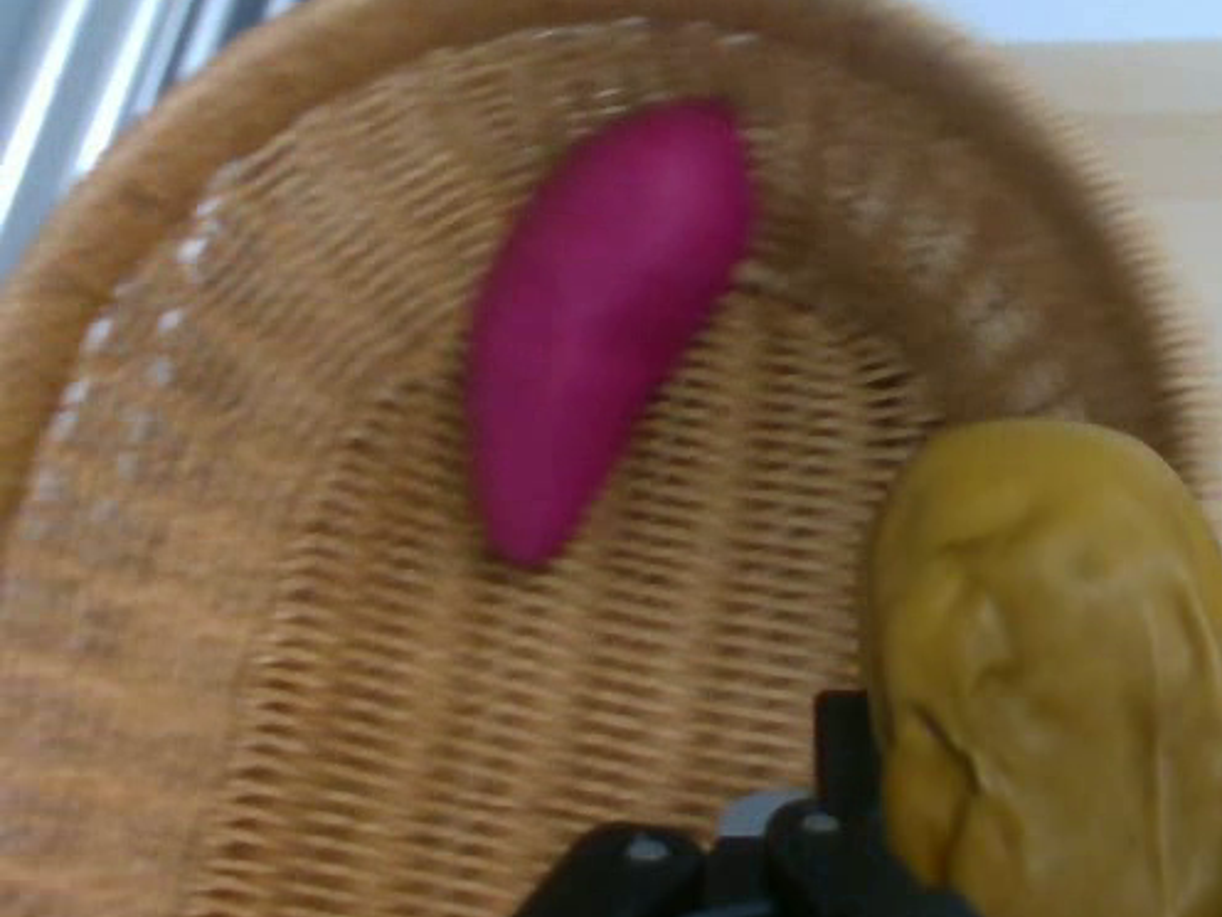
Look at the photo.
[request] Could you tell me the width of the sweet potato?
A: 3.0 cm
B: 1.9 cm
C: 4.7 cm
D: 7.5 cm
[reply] C
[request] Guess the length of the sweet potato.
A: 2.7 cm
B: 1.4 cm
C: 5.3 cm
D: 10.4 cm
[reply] D
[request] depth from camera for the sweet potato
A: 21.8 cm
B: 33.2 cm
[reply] B
